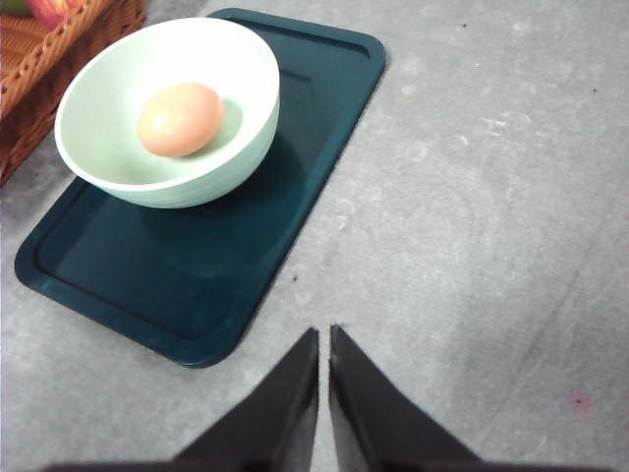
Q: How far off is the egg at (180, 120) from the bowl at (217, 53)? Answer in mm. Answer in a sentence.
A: The distance from the bowl at (217, 53) to the egg at (180, 120) is 55 mm.
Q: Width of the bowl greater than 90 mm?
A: yes
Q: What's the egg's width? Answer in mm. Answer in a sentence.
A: In reality, the egg is 56 mm wide.
